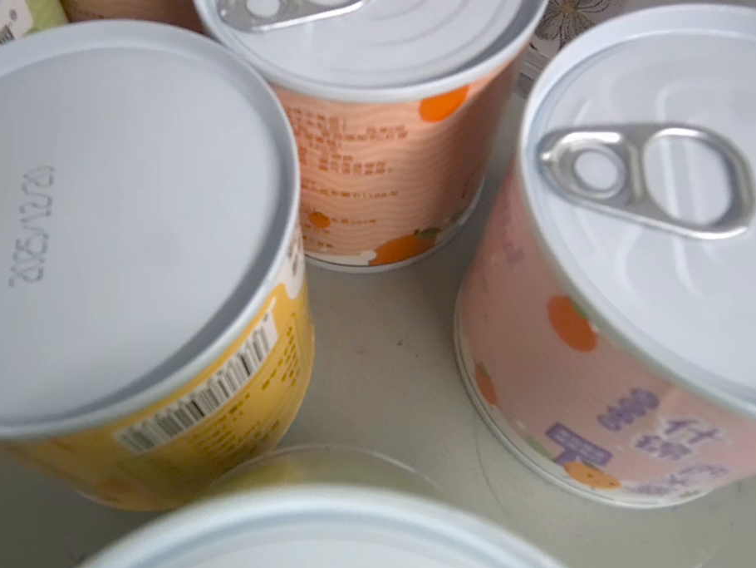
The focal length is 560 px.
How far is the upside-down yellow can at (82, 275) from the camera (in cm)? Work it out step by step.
Physical size: about 7.4 cm
Edges: (5, 447), (190, 35)
Apparent size = sqrt((190 - 5)^2 + (447 - 35)^2) = 452 px
Distance from the camera = focal length * physical size / apparent size = 560 * 7.4 / 452 = 9.2 cm
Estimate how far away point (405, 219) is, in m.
0.135
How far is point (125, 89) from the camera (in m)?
0.103
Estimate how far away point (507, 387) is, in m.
0.116
